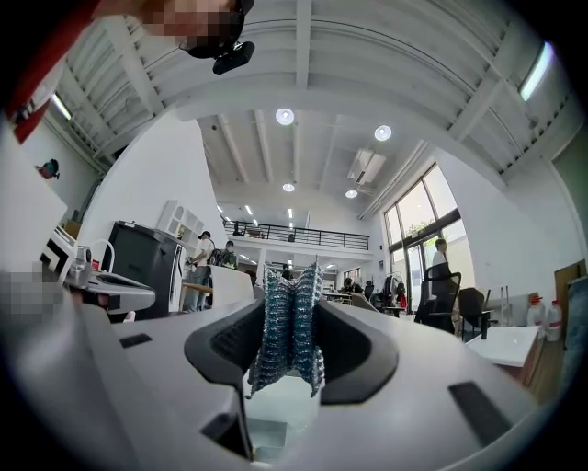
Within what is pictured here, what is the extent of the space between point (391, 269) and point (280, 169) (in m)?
6.29

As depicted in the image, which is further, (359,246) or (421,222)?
(359,246)

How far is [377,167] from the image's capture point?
13.352 feet

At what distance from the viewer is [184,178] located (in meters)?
2.21

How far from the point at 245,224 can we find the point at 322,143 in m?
4.81

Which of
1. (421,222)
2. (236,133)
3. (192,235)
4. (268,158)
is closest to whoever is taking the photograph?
(192,235)

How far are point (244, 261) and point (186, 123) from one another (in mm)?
5577

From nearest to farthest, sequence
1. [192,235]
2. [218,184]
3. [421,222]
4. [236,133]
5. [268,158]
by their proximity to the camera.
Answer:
1. [192,235]
2. [421,222]
3. [236,133]
4. [268,158]
5. [218,184]

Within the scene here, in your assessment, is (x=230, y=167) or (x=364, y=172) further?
(x=230, y=167)

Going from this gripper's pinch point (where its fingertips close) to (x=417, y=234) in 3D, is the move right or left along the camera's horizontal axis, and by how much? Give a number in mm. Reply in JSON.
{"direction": "right", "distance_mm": 3856}

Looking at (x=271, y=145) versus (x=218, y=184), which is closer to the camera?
(x=271, y=145)

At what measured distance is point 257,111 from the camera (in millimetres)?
3589

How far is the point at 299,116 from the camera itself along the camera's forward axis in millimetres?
3619

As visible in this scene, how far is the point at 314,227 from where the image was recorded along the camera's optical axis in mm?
6096

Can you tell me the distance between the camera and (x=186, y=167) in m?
2.21

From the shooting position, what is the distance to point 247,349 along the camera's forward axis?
0.07 metres

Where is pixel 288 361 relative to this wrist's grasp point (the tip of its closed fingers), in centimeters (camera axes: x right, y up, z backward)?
(0.3, -3.4, 3.1)

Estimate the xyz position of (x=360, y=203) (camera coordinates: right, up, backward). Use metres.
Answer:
(3.188, 1.520, -6.279)

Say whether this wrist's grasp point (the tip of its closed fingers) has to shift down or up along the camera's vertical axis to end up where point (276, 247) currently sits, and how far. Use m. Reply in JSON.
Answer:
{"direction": "down", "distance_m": 0.496}

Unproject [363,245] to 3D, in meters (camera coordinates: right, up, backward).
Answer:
(3.069, -0.449, -5.841)

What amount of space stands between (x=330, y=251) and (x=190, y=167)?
546.2cm

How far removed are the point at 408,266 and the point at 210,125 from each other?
8.59 m

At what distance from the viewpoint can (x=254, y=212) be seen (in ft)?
21.90

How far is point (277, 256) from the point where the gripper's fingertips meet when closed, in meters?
6.32

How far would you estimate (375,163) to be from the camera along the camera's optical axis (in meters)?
3.92

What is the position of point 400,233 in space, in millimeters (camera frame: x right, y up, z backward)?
(3876, 71, -4403)

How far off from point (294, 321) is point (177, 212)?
2.92 metres
